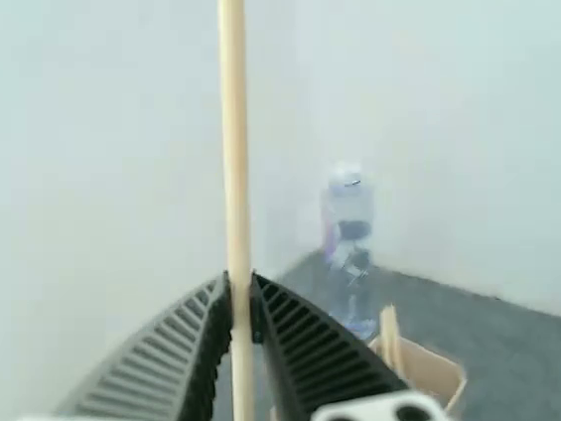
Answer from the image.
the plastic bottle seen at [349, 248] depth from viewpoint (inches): 22.6
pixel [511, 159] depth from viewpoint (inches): 23.1
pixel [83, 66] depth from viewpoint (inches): 19.1
